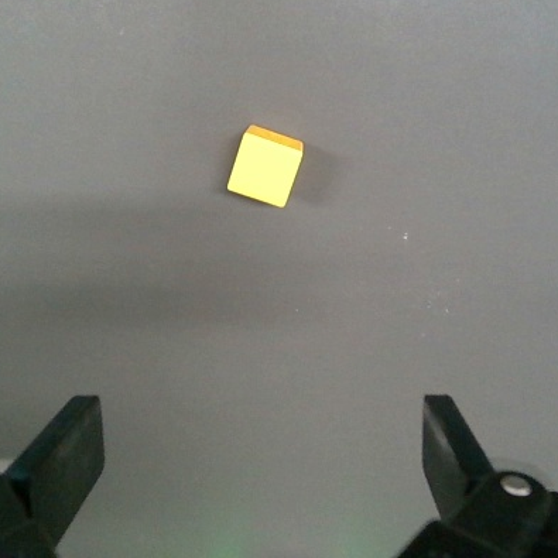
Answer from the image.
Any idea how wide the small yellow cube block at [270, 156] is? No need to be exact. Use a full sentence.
The small yellow cube block at [270, 156] is roughly 5 centimetres across.
